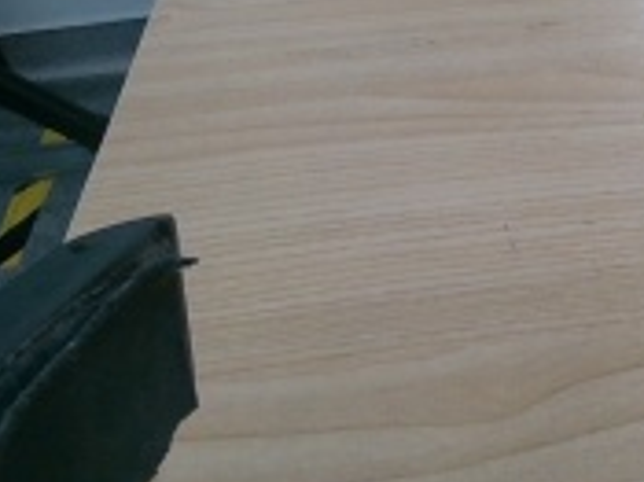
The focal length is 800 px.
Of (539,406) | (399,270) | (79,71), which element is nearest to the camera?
(539,406)

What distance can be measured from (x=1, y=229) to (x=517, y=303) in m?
1.322

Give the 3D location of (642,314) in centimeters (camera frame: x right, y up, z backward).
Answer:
(9.2, -2.2, -22.0)

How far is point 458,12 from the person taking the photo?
0.363 metres

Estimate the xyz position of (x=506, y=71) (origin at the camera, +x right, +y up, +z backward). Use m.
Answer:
(0.076, 0.070, -0.322)

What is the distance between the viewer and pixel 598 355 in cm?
21.4

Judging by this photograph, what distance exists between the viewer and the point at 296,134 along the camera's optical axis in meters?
0.316

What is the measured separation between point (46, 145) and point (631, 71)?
56.19 inches

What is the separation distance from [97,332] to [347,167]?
22.2cm

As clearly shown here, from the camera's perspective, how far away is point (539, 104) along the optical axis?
0.988 ft

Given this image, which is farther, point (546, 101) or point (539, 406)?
point (546, 101)

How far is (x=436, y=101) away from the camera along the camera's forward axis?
1.036 feet

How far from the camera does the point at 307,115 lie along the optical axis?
0.322 meters

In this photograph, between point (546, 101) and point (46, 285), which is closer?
point (46, 285)

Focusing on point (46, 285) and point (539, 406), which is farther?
point (539, 406)

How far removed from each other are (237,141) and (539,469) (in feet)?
0.584

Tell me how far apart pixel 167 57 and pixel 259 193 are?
115 millimetres

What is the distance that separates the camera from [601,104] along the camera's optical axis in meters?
0.294

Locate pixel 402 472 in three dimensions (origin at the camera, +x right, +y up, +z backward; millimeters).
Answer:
(21, -58, -202)

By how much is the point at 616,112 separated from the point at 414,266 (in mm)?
107

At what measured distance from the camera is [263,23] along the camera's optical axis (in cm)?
38.3

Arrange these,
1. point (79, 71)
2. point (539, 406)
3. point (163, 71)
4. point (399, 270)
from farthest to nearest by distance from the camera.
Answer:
point (79, 71), point (163, 71), point (399, 270), point (539, 406)

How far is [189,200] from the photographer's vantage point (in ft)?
0.975
